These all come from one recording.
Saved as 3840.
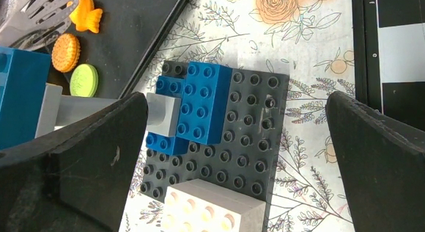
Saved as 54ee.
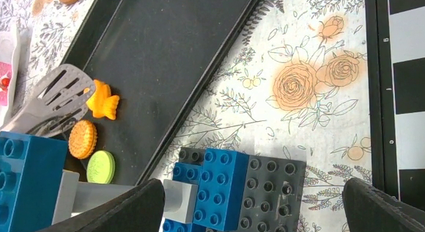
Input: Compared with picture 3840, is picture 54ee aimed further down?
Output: no
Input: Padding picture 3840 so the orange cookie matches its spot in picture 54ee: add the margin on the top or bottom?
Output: top
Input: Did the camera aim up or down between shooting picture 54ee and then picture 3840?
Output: down
